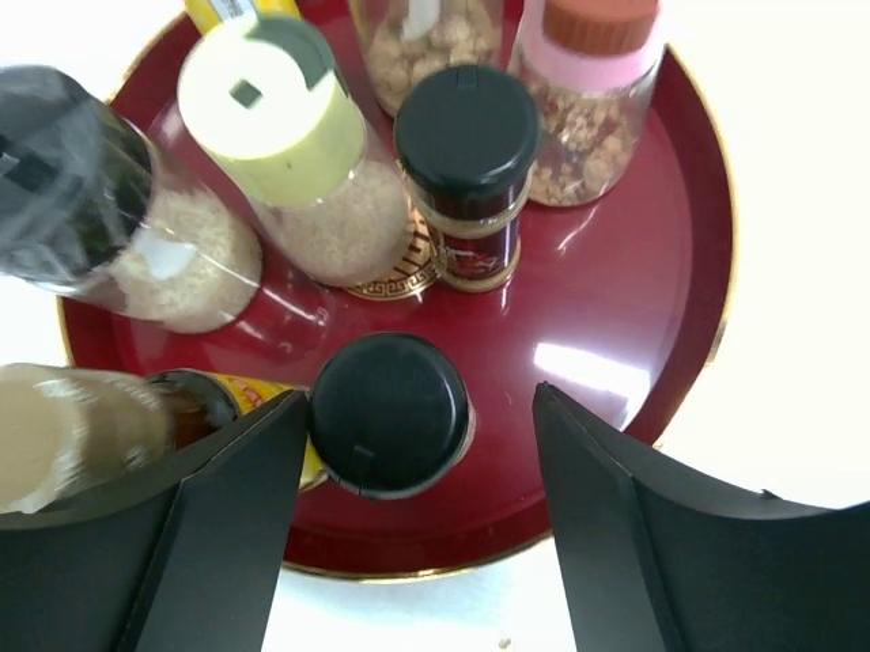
Wider than 10 mm? I mean the black-lidded jar at (466, 132). (Y/N)
Y

From the camera's point of view, is the pink cap at (575, 71) or the black-lidded jar at (466, 132) farther away?
The more distant is the pink cap.

